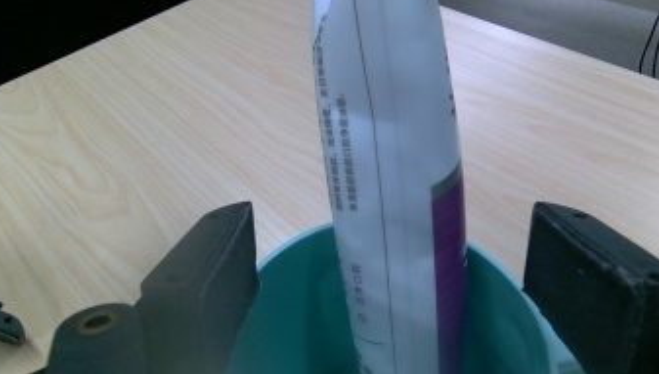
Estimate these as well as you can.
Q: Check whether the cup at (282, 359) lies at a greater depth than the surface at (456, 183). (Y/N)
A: Y
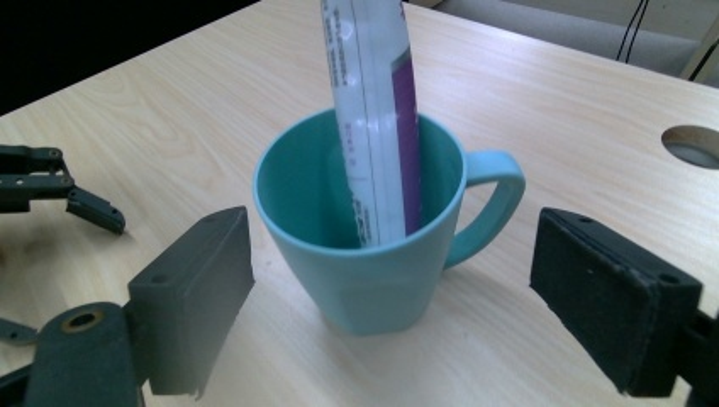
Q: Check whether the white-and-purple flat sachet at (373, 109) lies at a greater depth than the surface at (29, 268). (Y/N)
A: N
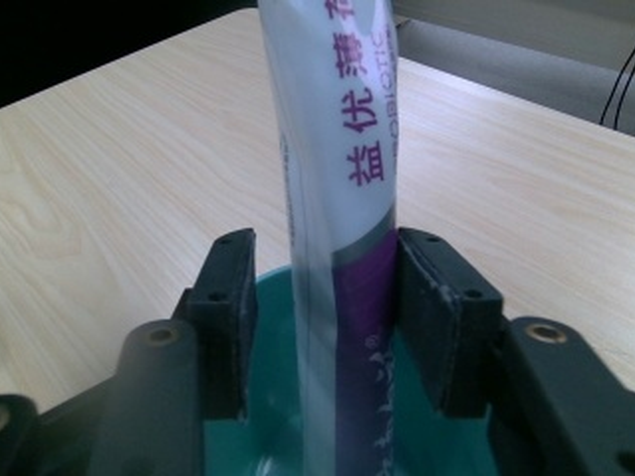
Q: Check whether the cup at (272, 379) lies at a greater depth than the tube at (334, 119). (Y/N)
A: Y
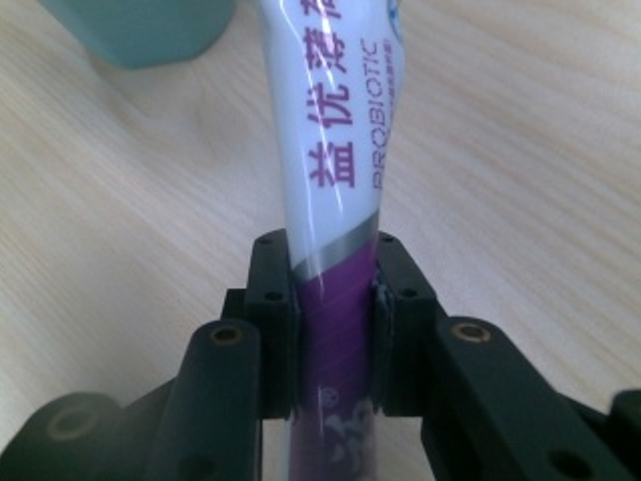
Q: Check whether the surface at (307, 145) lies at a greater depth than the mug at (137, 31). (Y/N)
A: N
